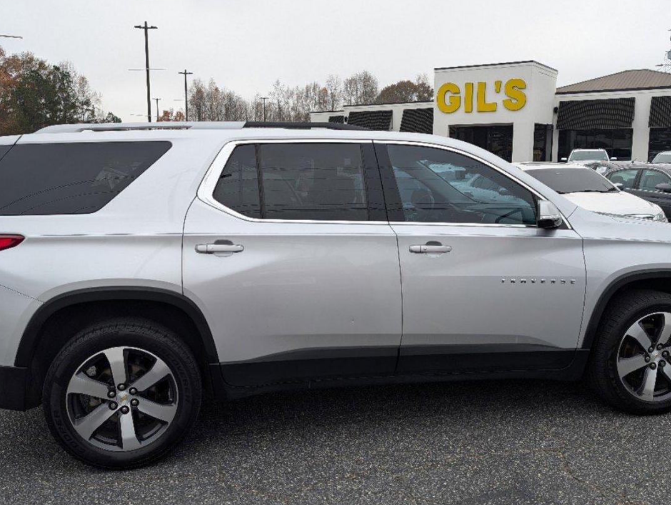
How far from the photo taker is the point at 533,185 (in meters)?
3.67

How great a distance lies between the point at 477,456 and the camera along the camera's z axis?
10.9 ft

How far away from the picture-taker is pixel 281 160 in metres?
3.41

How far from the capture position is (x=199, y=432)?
144 inches

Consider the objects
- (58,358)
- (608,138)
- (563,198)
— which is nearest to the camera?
(58,358)

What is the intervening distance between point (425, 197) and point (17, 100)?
242 ft

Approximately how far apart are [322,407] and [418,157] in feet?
5.59

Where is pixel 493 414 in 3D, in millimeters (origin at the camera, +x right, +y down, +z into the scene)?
(980, 1010, 3880)

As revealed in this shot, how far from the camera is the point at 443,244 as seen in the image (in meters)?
3.42

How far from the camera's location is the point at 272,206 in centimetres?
333

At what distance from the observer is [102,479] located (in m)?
3.12

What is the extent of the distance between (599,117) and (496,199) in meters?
33.8

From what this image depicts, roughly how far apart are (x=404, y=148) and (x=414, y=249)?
63cm

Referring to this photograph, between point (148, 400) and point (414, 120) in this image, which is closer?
point (148, 400)

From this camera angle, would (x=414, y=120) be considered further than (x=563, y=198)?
Yes

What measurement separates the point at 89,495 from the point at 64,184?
61.5 inches

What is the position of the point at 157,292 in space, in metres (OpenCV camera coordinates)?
(-0.90, 0.20, 3.11)

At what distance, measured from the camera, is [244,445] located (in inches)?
137

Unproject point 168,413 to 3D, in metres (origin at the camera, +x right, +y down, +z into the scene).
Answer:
(-0.86, 0.83, 3.19)

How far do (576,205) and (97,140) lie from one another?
2.83 metres

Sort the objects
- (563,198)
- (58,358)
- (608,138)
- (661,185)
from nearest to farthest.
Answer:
(58,358)
(563,198)
(661,185)
(608,138)

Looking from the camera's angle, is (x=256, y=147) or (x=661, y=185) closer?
(x=256, y=147)

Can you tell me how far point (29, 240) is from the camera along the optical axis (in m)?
3.05
